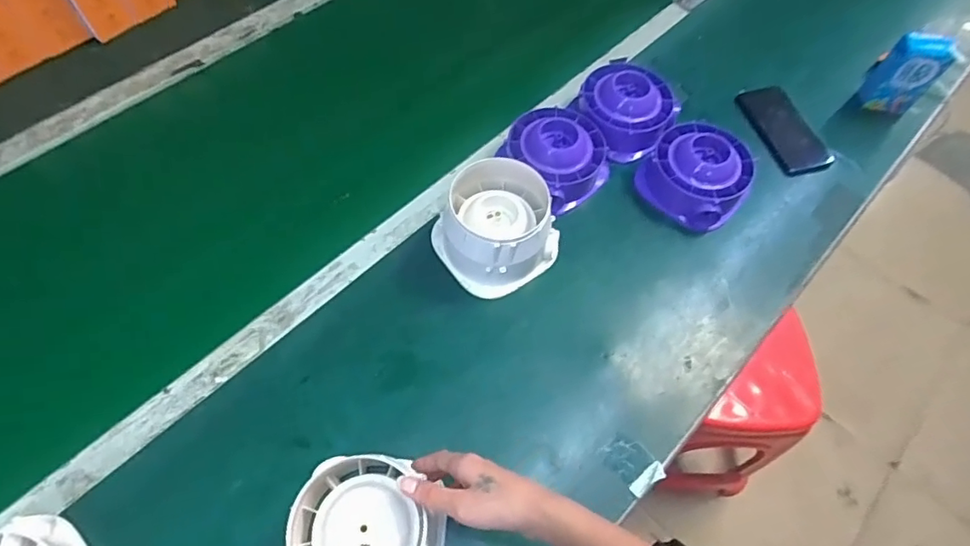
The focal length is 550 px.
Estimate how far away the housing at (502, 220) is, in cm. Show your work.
Edges: (495, 157), (495, 298)
True span ≈ 16.8 cm
Apparent span = 298 - 157 = 141 px
Depth = focal length * true span / apparent span = 550 * 16.8 / 141 = 65.5 cm
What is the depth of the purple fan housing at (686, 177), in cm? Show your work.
Edges: (657, 142), (742, 201)
True span ≈ 13.9 cm
Apparent span = sqrt((742 - 657)^2 + (201 - 142)^2) = 103 px
Depth = focal length * true span / apparent span = 550 * 13.9 / 103 = 74.2 cm
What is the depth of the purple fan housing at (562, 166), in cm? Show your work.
Edges: (521, 115), (595, 192)
True span ≈ 14.3 cm
Apparent span = sqrt((595 - 521)^2 + (192 - 115)^2) = 107 px
Depth = focal length * true span / apparent span = 550 * 14.3 / 107 = 73.5 cm
